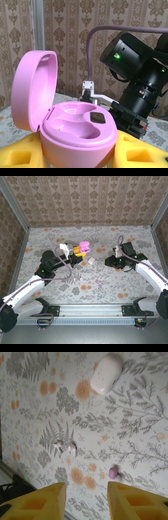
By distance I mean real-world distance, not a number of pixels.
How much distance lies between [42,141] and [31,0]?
835mm

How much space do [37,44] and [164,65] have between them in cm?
69.2

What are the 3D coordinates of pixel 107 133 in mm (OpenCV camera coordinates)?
(11, 23, 75)

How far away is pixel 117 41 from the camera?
269mm

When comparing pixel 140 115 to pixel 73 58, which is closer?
pixel 140 115

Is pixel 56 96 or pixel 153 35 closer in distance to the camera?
pixel 153 35

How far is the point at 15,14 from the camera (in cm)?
68.0

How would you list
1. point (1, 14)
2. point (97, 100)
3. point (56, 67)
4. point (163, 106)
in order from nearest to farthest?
1. point (56, 67)
2. point (97, 100)
3. point (1, 14)
4. point (163, 106)

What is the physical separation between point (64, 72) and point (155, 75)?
625mm

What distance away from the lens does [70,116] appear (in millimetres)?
92

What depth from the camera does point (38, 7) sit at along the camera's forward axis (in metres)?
0.759

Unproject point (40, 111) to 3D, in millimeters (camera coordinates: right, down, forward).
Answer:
(-26, 16, 92)

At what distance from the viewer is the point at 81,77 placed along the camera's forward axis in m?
0.829

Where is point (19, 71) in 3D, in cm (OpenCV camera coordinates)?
(-2.6, -0.5, 6.3)

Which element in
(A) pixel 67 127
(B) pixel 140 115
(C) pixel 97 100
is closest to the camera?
(A) pixel 67 127

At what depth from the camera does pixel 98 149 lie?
0.066 m

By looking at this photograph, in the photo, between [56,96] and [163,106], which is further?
[56,96]

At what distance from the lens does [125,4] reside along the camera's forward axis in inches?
25.03

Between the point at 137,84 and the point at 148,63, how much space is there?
4.1 cm

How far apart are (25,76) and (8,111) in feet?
2.250

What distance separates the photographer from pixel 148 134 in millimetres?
584

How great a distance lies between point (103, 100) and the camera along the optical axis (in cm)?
29.2

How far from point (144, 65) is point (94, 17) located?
1.585 ft
